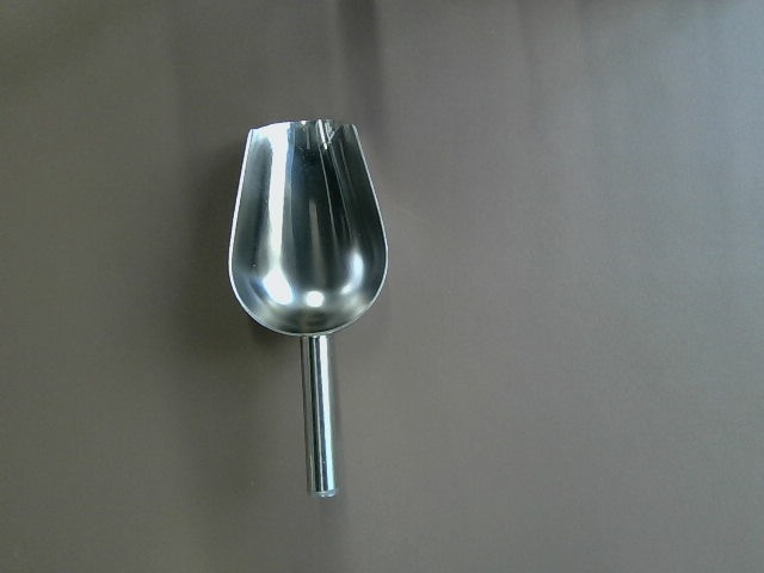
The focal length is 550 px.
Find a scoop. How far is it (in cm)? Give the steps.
Pixel: (308, 244)
Opposite edges: (244, 308), (368, 308)
Apparent span = 368 - 244 = 124 px
True span ≈ 7.4 cm
Distance from the camera = focal length * true span / apparent span = 550 * 7.4 / 124 = 32.8 cm
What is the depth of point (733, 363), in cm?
37.6
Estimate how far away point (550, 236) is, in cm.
37.5
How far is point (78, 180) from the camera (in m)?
0.372
